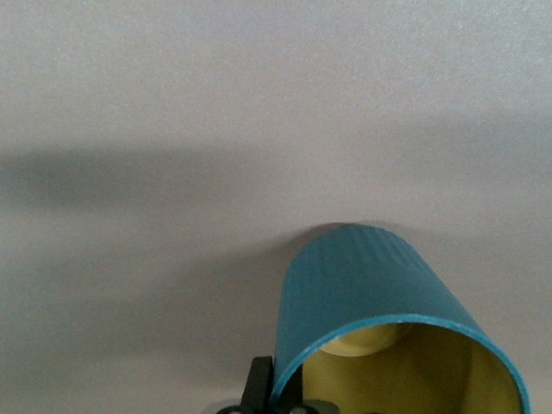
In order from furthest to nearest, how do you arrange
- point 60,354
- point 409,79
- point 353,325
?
point 60,354, point 409,79, point 353,325

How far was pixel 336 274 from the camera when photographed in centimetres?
15.6

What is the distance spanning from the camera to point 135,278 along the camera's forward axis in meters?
0.22

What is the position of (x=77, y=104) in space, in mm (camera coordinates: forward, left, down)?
(203, 91, -47)

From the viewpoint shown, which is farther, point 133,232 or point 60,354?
point 60,354

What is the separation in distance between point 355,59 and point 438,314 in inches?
4.86

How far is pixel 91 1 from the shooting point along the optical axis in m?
0.19

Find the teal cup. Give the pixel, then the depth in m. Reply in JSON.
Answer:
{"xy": [370, 289], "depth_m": 0.138}

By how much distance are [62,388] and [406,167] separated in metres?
0.23

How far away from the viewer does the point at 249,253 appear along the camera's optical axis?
21.9 centimetres

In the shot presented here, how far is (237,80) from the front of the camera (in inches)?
7.84

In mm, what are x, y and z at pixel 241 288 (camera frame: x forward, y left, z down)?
(222, 18, 43)

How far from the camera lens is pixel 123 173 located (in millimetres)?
212

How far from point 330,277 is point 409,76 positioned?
10.4 centimetres

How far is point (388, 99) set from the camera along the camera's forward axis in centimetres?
19.7

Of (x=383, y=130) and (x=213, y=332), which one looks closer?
(x=383, y=130)

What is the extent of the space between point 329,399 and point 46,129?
183 mm

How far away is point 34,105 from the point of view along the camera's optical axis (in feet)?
0.67
